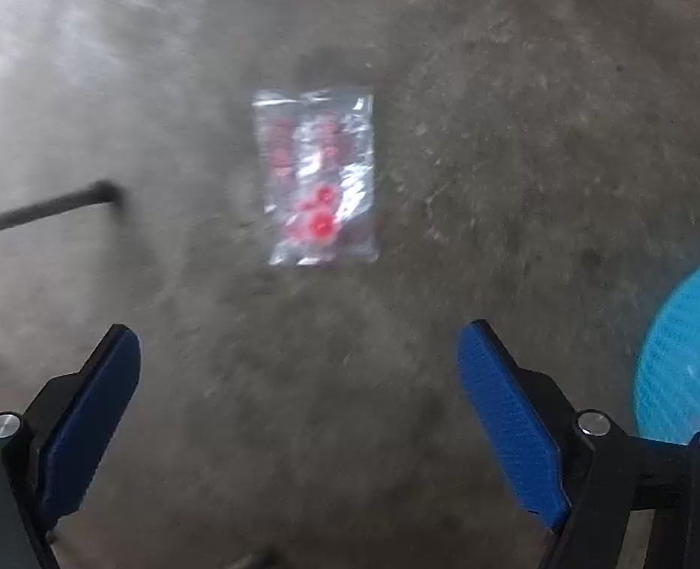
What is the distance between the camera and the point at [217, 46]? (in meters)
0.330 m

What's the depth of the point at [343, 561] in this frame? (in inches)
14.4 in

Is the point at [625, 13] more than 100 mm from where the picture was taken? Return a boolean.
true

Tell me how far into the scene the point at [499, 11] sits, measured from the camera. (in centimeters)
27.9 cm

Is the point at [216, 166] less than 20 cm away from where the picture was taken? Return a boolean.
false

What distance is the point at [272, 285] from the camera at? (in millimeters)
344 mm

